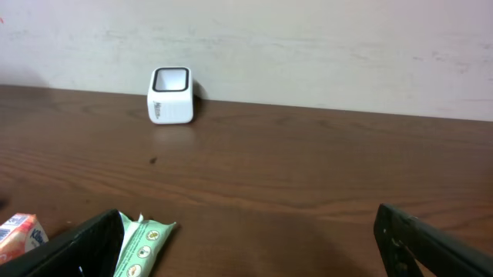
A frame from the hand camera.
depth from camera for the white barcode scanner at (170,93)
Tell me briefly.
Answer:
I'd say 49.0 centimeters.
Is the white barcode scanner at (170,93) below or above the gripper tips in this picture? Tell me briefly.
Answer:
In the picture, the white barcode scanner at (170,93) is above the gripper tips.
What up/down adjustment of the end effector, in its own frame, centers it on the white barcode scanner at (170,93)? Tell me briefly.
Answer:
Go 5.4 centimeters down.
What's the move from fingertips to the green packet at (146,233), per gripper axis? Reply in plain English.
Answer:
Estimate: 10.1 centimeters to the left, 12.4 centimeters down and 11.8 centimeters forward.
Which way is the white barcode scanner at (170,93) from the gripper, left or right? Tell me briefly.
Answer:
That's left.
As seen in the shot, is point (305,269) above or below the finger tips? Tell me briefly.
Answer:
Point (305,269) appears below the finger tips in the shot.
